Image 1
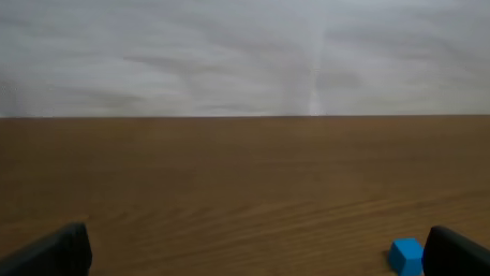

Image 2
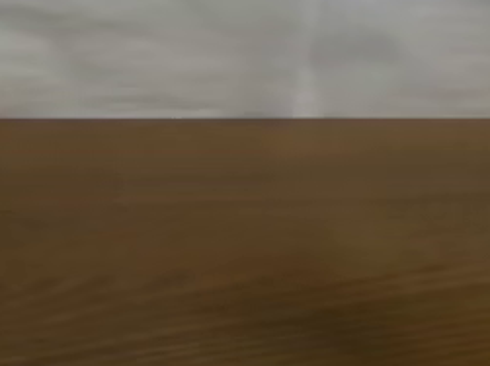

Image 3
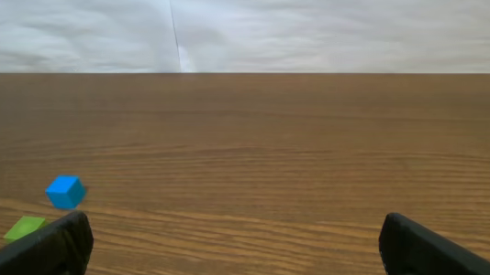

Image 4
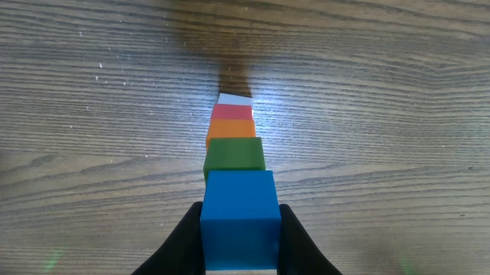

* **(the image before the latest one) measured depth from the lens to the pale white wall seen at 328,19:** 0.557 meters.
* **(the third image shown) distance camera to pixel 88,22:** 0.612 meters.
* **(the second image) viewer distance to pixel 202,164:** 0.573 meters.
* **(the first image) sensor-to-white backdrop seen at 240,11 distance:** 0.585 meters.
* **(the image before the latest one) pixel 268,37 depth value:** 0.589 meters.
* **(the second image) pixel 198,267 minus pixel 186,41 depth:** -0.189 meters.
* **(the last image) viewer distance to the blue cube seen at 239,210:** 0.082 meters.
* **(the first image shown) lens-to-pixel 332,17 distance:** 0.615 meters.
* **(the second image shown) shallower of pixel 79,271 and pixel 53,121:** Pixel 79,271.
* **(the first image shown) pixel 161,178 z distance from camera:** 0.484 meters.
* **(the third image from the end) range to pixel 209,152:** 0.597 meters.
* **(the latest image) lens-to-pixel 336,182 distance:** 0.233 meters.
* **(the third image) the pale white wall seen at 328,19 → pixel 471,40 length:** 0.258 meters.
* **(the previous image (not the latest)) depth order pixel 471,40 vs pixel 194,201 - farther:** Pixel 471,40.
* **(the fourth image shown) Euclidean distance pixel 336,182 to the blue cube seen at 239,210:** 0.175 meters.
